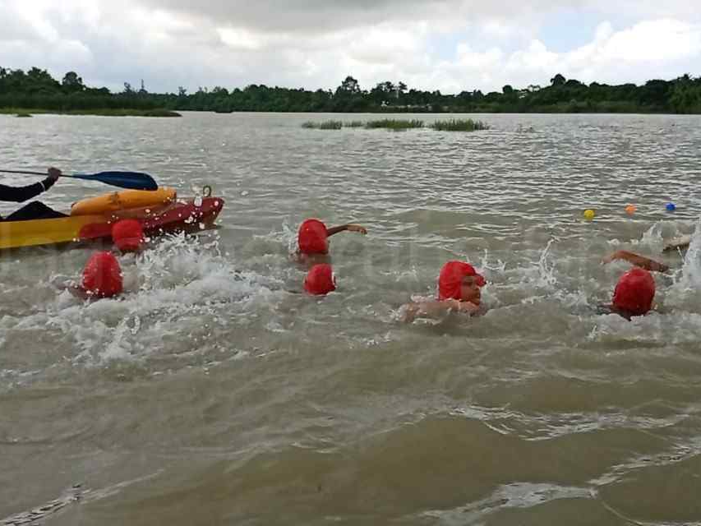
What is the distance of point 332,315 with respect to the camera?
5695mm

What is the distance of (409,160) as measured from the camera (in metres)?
20.1

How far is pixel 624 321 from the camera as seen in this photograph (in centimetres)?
534

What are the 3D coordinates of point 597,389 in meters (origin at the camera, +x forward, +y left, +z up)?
(4.12, -1.67, -0.85)

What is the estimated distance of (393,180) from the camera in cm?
1538

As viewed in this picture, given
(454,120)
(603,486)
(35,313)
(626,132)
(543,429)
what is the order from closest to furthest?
(603,486)
(543,429)
(35,313)
(626,132)
(454,120)

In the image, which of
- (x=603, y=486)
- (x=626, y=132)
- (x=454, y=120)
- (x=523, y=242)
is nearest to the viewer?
(x=603, y=486)

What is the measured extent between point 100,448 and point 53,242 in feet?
18.4

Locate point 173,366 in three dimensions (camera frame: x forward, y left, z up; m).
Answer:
(4.52, 1.29, -0.76)

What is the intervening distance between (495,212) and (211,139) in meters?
22.7

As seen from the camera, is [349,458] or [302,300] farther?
[302,300]

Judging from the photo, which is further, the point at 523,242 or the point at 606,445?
the point at 523,242

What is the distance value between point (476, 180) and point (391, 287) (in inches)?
369

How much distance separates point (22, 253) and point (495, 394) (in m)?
6.55

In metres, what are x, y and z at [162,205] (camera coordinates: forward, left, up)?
(9.24, 2.81, 0.87)

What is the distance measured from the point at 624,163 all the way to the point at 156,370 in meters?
18.1

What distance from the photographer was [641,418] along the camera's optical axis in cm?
370

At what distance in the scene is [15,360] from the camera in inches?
181

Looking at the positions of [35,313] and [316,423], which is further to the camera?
[35,313]

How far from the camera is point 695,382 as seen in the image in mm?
4210

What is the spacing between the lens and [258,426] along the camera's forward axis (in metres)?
3.63

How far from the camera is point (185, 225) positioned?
9.34m

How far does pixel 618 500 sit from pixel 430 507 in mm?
896
